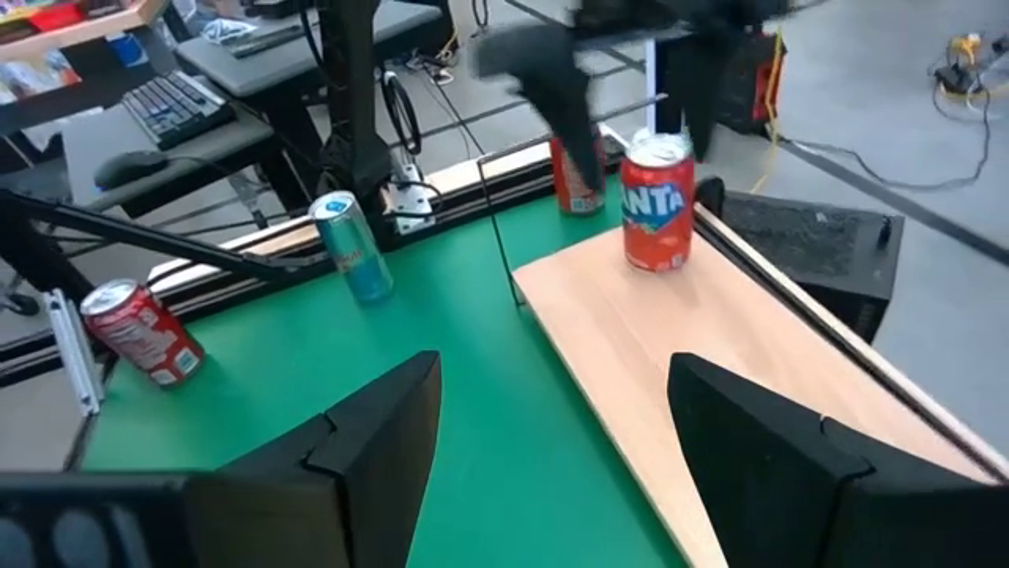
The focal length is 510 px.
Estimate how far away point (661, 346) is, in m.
0.450
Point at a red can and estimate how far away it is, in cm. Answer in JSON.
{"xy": [142, 330], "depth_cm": 53.8}
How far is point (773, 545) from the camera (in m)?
0.073
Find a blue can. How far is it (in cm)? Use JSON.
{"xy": [350, 245], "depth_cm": 57.3}
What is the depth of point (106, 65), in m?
3.015
